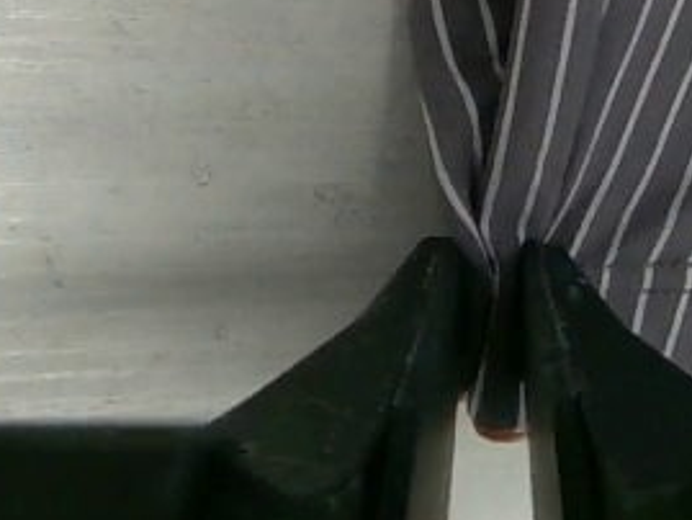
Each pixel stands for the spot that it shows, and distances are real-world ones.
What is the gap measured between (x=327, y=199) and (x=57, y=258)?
37 mm

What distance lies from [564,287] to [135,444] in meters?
0.091

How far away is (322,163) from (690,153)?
0.176 feet

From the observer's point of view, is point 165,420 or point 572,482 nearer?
point 572,482

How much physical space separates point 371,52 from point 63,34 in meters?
0.039

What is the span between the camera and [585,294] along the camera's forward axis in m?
0.117

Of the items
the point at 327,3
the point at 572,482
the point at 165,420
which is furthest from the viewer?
the point at 165,420

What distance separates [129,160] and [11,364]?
36 millimetres

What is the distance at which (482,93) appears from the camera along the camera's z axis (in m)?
0.135

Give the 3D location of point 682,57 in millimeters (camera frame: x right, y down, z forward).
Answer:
(47, -28, 136)

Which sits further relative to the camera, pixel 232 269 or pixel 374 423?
pixel 232 269

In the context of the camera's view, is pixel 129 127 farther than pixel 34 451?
Yes

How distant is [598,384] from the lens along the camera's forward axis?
0.296ft

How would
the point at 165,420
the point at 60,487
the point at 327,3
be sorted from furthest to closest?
1. the point at 165,420
2. the point at 327,3
3. the point at 60,487

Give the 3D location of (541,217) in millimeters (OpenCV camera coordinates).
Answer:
(28, -6, 143)

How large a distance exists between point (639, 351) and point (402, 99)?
5.5cm

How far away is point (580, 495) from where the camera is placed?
0.075m

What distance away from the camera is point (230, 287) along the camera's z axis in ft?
0.495

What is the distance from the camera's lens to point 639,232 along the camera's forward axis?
0.149 metres

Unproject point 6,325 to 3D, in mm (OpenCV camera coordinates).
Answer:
(-46, 8, 149)

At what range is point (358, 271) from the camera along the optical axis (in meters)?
0.153

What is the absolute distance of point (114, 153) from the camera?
137mm

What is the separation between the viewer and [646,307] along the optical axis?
0.514 ft
